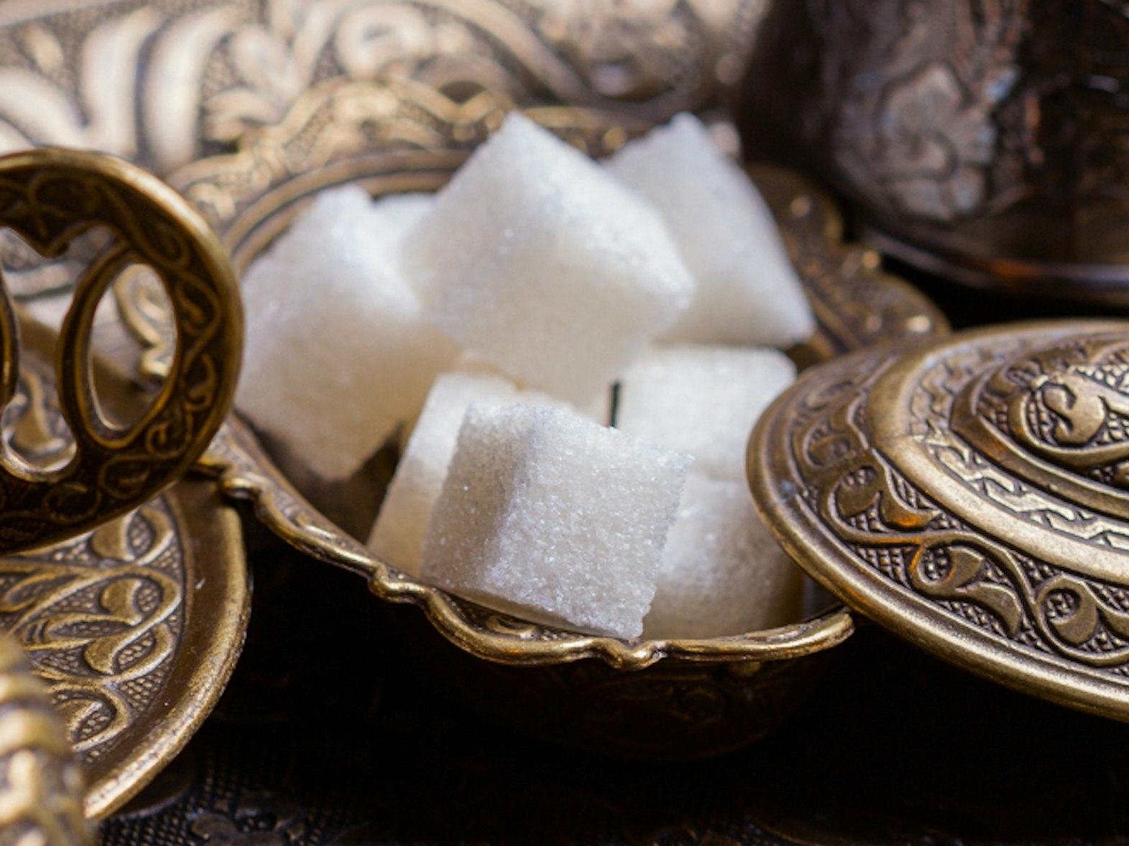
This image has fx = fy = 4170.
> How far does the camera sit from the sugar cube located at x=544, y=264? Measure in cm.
38.9 centimeters
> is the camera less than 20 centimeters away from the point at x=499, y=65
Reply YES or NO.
NO
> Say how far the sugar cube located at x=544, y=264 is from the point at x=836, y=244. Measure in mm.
47 millimeters
